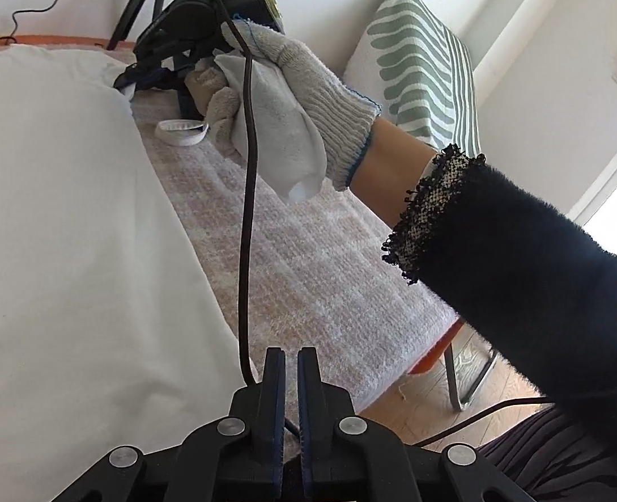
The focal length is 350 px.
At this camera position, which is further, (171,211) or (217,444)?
(171,211)

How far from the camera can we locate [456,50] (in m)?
0.95

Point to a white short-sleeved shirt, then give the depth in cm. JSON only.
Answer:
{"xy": [15, 231], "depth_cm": 13.8}

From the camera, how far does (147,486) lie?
5.7cm

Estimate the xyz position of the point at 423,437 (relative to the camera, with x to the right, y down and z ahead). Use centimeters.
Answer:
(26.8, 41.9, 68.3)

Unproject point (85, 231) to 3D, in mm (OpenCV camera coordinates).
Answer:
(-119, -12, 158)

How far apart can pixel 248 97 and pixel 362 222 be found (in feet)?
0.63

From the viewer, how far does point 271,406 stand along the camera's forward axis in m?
0.09

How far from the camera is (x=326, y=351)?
0.21 meters

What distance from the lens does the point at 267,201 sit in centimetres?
29.6

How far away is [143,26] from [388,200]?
1.805ft

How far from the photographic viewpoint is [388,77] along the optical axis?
2.470 feet

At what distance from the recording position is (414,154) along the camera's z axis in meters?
0.21

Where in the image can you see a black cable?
(248, 203)

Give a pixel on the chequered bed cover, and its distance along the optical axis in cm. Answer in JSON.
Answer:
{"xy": [315, 260], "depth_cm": 27.2}

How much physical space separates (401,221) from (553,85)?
59.11 inches

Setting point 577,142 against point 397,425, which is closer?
point 397,425

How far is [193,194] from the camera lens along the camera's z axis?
251 millimetres

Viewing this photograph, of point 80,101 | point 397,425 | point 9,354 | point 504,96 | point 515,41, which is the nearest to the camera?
point 9,354

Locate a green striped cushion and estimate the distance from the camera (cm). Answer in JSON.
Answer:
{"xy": [422, 61], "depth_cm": 72.9}

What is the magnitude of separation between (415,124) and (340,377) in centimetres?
68.7
